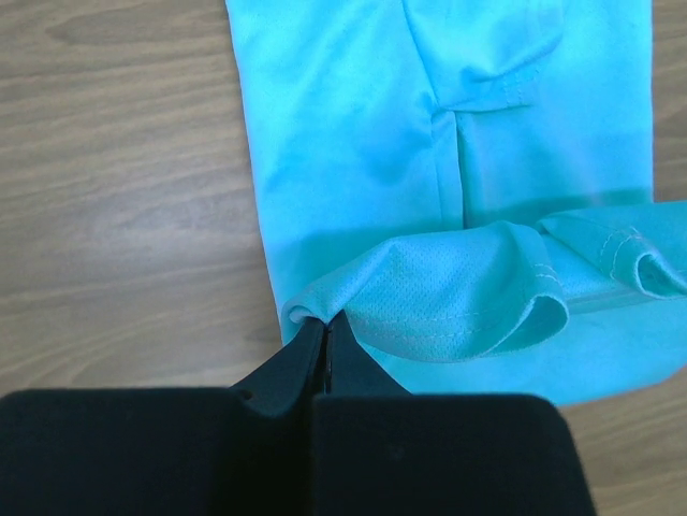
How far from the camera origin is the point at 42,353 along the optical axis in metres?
0.221

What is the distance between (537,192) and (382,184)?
0.281 feet

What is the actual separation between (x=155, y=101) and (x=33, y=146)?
6.3 centimetres

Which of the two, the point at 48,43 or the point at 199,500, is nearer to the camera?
the point at 199,500

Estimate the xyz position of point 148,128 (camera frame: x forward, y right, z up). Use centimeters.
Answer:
(20.8, -9.9, 6.7)

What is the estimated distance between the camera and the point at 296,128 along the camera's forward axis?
205mm

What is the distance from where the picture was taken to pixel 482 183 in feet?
0.724

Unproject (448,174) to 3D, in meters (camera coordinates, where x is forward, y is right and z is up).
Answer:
(0.217, 0.053, 0.046)

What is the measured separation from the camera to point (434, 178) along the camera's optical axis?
0.217 metres

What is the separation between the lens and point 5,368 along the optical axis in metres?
0.220

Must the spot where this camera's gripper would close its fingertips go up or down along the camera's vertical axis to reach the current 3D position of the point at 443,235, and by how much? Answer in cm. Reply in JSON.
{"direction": "up", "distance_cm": 2.9}

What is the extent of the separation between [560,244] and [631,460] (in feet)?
0.684

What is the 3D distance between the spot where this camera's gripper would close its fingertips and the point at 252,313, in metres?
0.094

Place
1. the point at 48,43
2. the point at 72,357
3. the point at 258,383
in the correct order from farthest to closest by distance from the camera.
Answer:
the point at 72,357 > the point at 48,43 > the point at 258,383

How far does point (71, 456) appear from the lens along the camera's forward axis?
31 mm

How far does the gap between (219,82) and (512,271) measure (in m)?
0.165

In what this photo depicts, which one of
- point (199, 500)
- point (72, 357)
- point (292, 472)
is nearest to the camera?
point (199, 500)

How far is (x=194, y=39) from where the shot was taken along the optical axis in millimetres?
204

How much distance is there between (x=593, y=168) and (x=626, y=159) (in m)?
0.021

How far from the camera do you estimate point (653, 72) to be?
234 millimetres

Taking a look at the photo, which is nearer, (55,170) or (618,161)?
(55,170)

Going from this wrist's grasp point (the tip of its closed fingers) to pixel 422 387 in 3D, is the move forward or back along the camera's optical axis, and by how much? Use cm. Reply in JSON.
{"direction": "forward", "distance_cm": 7.3}

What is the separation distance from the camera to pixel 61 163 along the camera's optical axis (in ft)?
0.676

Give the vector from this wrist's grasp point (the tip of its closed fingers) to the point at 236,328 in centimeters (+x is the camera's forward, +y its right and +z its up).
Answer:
(8.2, -5.4, -1.7)

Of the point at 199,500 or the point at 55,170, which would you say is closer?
the point at 199,500

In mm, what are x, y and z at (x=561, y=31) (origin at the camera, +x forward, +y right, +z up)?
(215, 111, 119)

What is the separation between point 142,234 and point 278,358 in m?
0.155
